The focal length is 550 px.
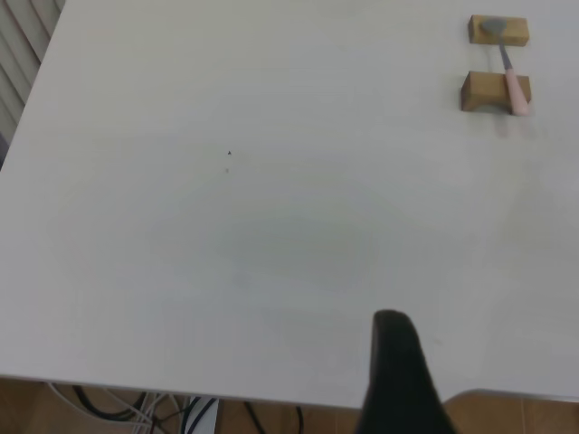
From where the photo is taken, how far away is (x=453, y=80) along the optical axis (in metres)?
0.602

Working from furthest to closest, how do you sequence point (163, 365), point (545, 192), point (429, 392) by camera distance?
1. point (545, 192)
2. point (163, 365)
3. point (429, 392)

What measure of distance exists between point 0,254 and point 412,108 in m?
0.424

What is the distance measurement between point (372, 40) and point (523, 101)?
0.181 meters

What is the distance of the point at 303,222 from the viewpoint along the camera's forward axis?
521mm

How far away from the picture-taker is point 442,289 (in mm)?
492

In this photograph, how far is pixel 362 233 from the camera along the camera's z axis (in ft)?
1.694

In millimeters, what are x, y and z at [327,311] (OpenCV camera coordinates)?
(27, 77, 482)

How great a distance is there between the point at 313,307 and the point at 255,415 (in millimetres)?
946

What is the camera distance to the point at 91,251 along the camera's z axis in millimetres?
505

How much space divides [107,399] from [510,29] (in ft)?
3.956

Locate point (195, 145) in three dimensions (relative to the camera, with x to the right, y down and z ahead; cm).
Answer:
(-10.1, -7.9, 56.0)

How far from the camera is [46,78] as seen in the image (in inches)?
23.50

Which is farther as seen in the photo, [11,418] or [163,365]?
[11,418]

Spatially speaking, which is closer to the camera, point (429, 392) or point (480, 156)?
point (429, 392)

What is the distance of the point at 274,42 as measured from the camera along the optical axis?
2.047 ft

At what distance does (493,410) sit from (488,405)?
0.017 meters

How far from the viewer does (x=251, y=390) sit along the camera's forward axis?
0.453 meters

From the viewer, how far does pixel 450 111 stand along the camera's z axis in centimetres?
58.2

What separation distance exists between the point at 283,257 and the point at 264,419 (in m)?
0.941

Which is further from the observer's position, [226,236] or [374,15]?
[374,15]

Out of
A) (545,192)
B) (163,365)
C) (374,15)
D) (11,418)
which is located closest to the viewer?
(163,365)

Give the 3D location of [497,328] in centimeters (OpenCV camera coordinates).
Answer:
(17.2, 9.0, 47.6)
